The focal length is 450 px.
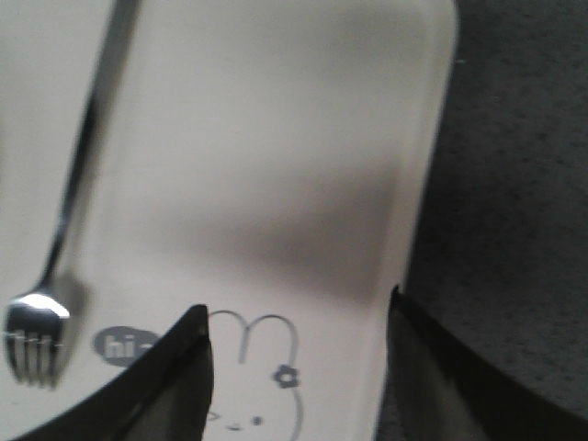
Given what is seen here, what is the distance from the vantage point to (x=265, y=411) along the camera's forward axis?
0.205m

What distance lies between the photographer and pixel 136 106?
0.194 m

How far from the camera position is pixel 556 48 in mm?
199

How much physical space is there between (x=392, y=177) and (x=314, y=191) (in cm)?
3.5

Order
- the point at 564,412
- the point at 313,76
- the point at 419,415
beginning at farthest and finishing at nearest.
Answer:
the point at 313,76 → the point at 419,415 → the point at 564,412

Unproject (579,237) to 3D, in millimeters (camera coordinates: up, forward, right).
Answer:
(-12, 205, 129)

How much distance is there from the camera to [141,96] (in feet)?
0.635

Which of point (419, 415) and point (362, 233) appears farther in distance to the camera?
point (362, 233)

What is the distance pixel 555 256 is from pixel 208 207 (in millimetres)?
157

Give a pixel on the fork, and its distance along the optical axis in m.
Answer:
(55, 258), 0.196 m

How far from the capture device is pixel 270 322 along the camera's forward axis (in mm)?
202

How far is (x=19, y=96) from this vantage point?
0.188 meters

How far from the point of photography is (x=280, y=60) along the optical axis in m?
0.195

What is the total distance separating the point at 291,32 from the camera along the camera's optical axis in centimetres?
19.4

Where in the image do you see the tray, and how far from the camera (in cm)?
(277, 138), 19.7 cm

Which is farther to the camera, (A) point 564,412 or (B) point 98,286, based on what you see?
(B) point 98,286

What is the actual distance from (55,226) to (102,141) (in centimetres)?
4.1

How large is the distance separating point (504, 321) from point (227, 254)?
5.07 inches

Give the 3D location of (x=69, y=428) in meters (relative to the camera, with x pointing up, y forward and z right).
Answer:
(-0.031, 0.066, -0.032)
